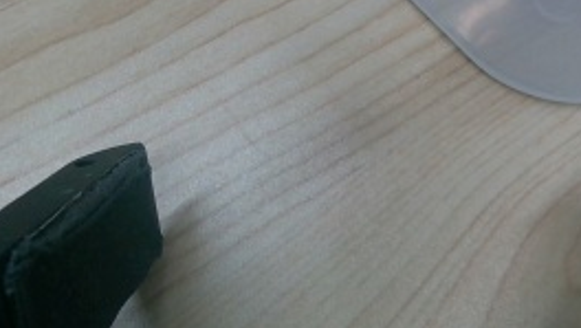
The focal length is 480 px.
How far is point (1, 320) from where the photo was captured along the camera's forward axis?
2.31 inches

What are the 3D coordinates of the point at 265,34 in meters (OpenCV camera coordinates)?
(-0.006, -0.031, 0.117)

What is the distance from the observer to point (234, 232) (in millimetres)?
99

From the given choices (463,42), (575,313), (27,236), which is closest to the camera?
(27,236)

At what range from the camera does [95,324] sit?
0.072 metres

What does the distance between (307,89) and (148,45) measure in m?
0.040

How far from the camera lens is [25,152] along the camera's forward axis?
11.1 centimetres

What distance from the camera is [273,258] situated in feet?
0.313

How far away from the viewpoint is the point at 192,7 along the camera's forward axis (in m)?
0.122

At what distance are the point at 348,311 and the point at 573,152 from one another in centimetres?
5.9

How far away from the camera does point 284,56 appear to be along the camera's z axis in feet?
0.373

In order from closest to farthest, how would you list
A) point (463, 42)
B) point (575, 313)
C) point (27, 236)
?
point (27, 236) < point (575, 313) < point (463, 42)

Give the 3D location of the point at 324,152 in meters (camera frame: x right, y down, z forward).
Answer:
(0.008, -0.002, 0.103)

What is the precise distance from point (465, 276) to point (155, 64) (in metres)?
0.084

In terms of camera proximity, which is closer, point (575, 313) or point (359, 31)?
point (575, 313)

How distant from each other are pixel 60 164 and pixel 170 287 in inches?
1.48

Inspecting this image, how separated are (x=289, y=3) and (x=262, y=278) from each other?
6.7cm

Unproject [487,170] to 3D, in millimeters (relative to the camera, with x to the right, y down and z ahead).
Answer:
(42, 1, 97)

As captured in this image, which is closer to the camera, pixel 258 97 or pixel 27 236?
pixel 27 236

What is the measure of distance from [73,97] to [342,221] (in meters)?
0.067

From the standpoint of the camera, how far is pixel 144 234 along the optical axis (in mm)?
84

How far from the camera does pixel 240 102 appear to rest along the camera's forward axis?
0.361 ft

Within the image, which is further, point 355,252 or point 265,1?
point 265,1
